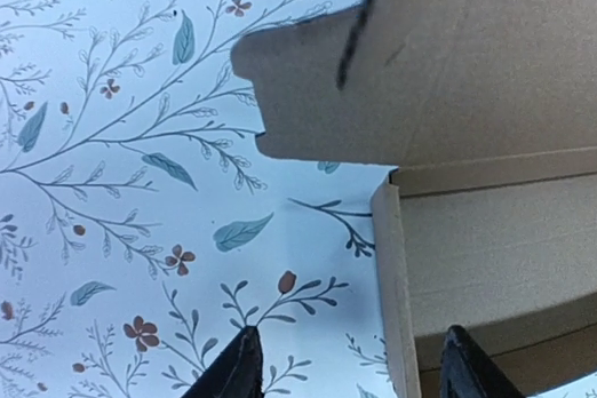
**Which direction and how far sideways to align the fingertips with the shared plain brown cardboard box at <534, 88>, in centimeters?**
right 4.8 cm

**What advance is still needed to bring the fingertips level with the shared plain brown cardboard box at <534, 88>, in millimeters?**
32 mm

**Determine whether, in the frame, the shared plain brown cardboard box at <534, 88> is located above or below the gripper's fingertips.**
above

